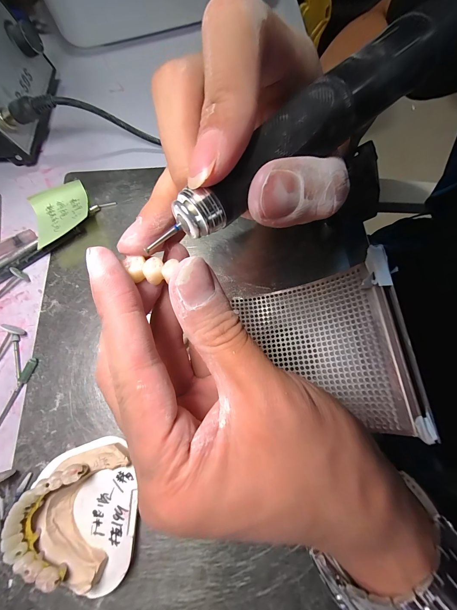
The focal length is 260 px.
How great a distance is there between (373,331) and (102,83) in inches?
15.44

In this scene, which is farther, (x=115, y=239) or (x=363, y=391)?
(x=115, y=239)

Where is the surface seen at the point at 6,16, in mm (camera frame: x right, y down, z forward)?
(-219, -283, 236)

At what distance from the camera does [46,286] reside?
0.215 m

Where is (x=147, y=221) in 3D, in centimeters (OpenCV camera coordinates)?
(-3.0, -3.1, 9.2)

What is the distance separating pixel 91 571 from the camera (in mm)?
142

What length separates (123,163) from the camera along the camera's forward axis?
0.261 meters

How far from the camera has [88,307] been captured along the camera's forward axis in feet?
0.689

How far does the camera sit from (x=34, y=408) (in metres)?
0.185

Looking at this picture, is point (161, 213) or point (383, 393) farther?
point (383, 393)

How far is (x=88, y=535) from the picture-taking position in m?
0.153

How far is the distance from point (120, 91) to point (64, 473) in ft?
1.279

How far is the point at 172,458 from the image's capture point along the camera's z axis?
78 mm

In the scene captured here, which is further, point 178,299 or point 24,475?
point 24,475

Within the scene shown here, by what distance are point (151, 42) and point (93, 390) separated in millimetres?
433

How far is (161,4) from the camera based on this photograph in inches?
12.61

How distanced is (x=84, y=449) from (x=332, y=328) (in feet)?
0.603

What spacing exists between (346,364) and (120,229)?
0.217 meters

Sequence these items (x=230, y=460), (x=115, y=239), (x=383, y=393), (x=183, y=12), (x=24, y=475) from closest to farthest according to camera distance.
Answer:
(x=230, y=460)
(x=383, y=393)
(x=24, y=475)
(x=115, y=239)
(x=183, y=12)

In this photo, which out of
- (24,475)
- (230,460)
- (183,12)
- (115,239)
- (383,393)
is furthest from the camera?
(183,12)

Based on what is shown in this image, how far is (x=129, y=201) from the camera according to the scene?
0.245 meters

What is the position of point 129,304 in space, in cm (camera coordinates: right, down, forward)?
(-3.3, 0.0, 8.4)
